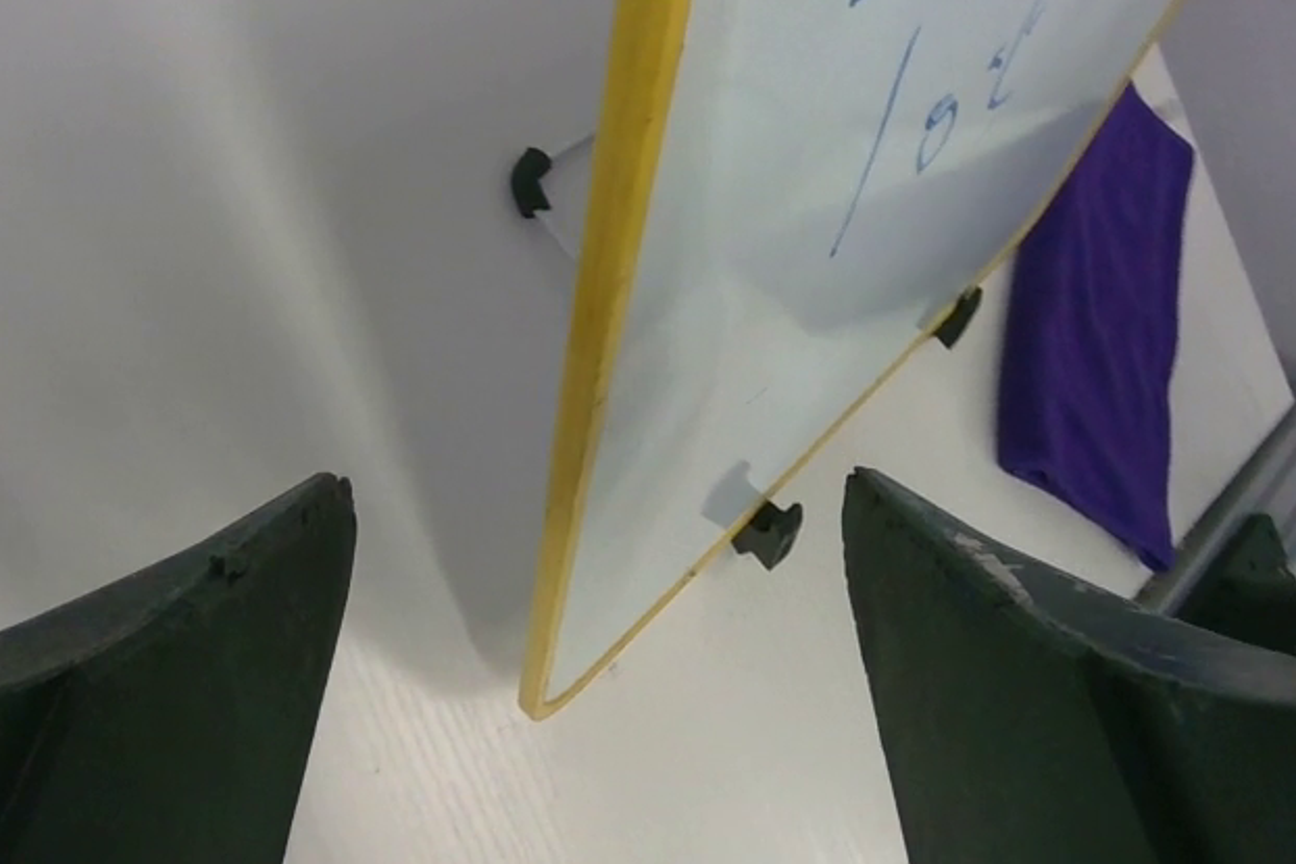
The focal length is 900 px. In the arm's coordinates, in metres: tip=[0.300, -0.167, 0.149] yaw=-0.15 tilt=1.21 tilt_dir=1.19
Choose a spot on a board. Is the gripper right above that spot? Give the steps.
Board: pixel (882, 32)
Going straight down, the gripper lands at: (574, 489)
Error right in the picture ≈ 0.024 m
Error up in the picture ≈ 0.066 m
Picture right, in the arm's axes = (cos(yaw), sin(yaw)) = (cos(-0.15), sin(-0.15)) = (0.989, -0.149)
Picture up, in the arm's axes = (-sin(yaw), cos(yaw)) = (0.149, 0.989)
Move = error right · picture right + error up · picture up = 0.024 · (0.989, -0.149) + 0.066 · (0.149, 0.989) = (0.034, 0.062) m
Target = tip + move = (0.300, -0.167) + (0.034, 0.062) = (0.334, -0.105) m
Distance to move = √(0.034² + 0.062²) = 0.071 m
Lined up (within 0.02 m)? 0.071 ≥ 0.02, so no
